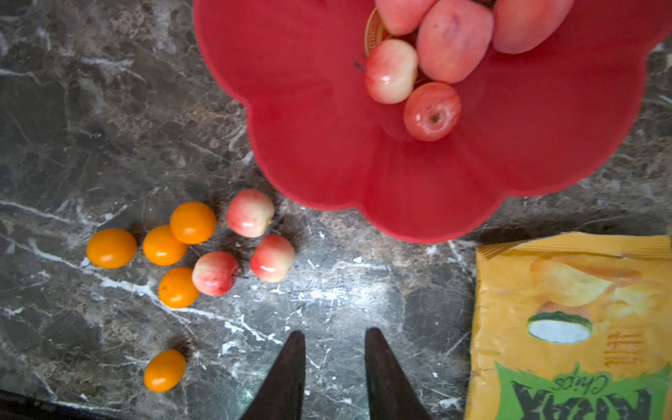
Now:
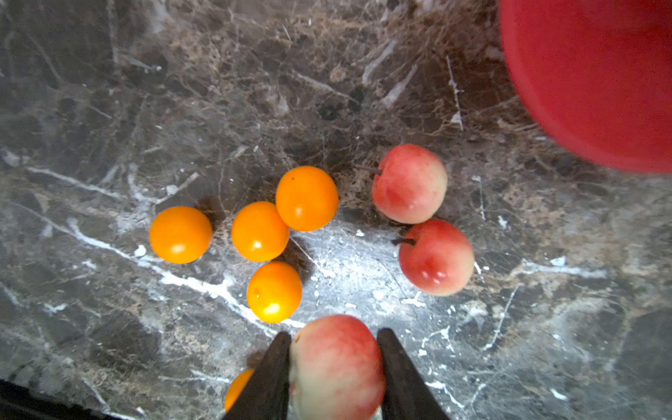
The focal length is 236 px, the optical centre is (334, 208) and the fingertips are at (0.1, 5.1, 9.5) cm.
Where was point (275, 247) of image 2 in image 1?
[175, 255]
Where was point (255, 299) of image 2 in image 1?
[163, 292]
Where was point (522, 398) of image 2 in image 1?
[355, 357]
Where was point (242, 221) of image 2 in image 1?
[150, 238]
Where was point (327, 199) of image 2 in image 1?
[207, 223]
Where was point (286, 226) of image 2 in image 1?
[179, 241]
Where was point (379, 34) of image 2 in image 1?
[236, 121]
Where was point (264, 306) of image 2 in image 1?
[170, 297]
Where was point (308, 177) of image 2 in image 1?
[193, 208]
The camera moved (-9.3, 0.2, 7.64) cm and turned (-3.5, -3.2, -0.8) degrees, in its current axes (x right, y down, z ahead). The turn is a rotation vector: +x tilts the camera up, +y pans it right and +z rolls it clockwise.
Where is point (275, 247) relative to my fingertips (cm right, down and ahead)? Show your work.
In image 1: (175, 255)
Lens distortion: small
Corrected for the turn = (175, 255) rotated by (3.5, 3.2, 0.8) degrees = (194, 237)
Parallax in x = 194 − 275 = -81 px
Pixels from centre = 194 − 334 = -140 px
Depth = (focal length × move right − pixels from centre × move ahead) / parallax = (236 × (-9.3) − (-140) × 7.64) / (-81) = (-2194.8 − (-1069.6)) / (-81) = -1125.2 / (-81) = 13.9 cm
Right of the camera ≈ -3.5 cm
Down from the camera ≈ 2.1 cm
Offset = (right, down, depth) − fingertips = (-3.5, 2.1, 13.9) − (0.1, 5.1, 9.5) = (-3.6, -3.0, 4.4) cm
Between the fingers? no
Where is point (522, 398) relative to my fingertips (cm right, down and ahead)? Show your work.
In image 1: (355, 357)
Lens distortion: small
Corrected for the turn = (355, 357) rotated by (3.5, 3.2, 0.8) degrees = (365, 339)
Parallax in x = 365 − 522 = -157 px
Pixels from centre = 365 − 334 = 31 px
Depth = (focal length × move right − pixels from centre × move ahead) / parallax = (236 × (-9.3) − 31 × 7.64) / (-157) = (-2194.8 − 236.84) / (-157) = -2431.64 / (-157) = 15.5 cm
Right of the camera ≈ 12.4 cm
Down from the camera ≈ 11.7 cm
Offset = (right, down, depth) − fingertips = (12.4, 11.7, 15.5) − (0.1, 5.1, 9.5) = (12.3, 6.6, 6.0) cm
Between the fingers? no
